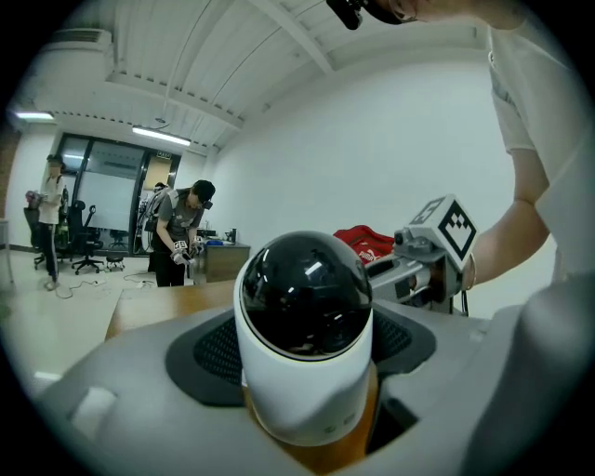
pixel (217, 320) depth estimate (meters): 0.088
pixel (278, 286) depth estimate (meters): 0.087
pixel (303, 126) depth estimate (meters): 1.183
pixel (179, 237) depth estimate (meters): 1.127
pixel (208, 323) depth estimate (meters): 0.085
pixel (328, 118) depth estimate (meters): 1.012
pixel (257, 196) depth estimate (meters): 1.543
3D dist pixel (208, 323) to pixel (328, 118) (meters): 1.476
